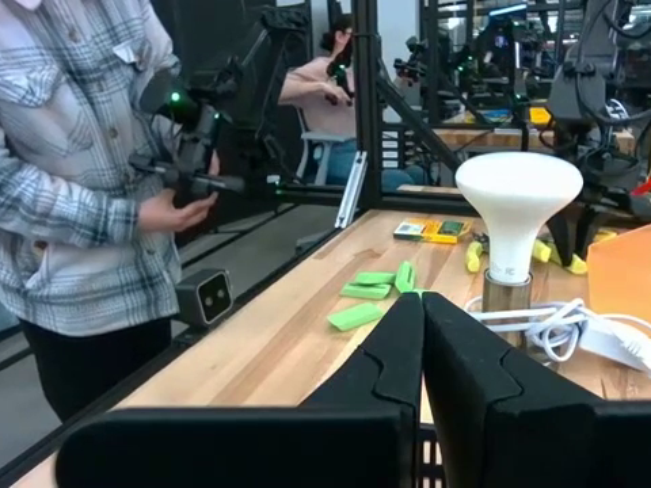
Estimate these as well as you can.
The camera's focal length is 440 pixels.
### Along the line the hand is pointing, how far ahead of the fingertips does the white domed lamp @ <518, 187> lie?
8.1 in

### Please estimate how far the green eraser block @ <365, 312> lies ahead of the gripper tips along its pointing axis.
12.0 in

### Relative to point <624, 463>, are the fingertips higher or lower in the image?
higher

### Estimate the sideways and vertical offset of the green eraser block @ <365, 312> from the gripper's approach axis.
left 1.3 in, then down 6.9 in

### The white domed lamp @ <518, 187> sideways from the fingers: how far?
right 3.2 in

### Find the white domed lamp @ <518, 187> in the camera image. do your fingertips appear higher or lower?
lower

